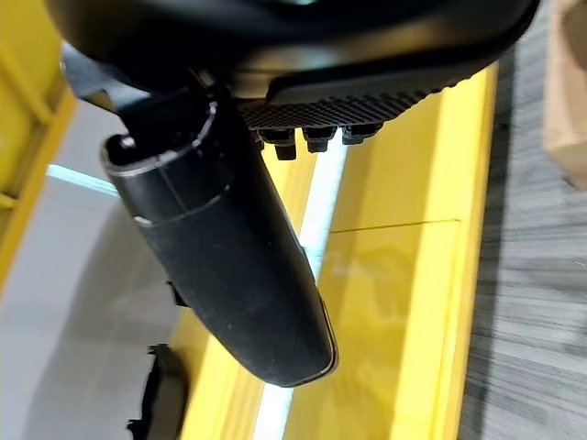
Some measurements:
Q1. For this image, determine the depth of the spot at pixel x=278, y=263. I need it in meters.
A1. That's 0.079m.

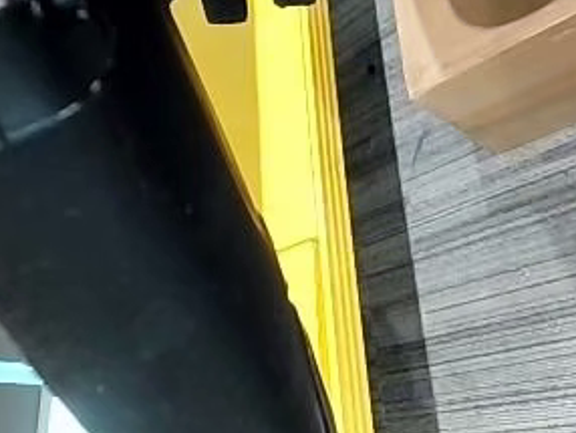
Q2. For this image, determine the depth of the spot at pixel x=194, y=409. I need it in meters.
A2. That's 0.093m.

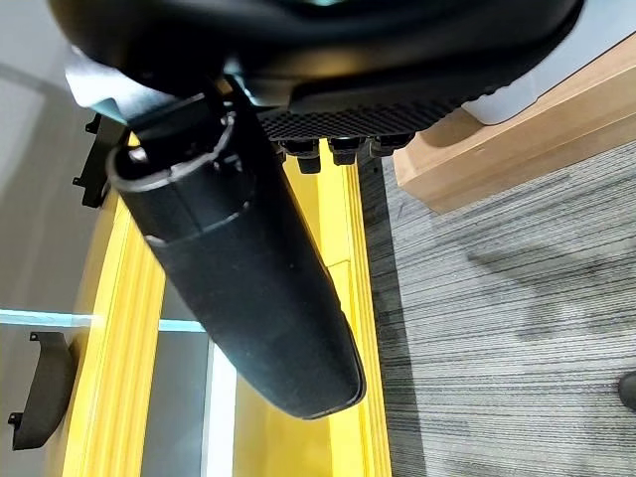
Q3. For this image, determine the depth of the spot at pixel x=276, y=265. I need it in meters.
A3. That's 0.075m.

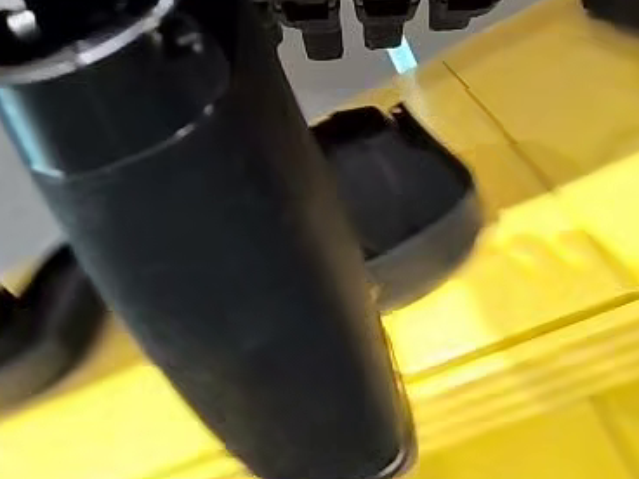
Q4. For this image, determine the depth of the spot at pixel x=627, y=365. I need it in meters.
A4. That's 0.292m.

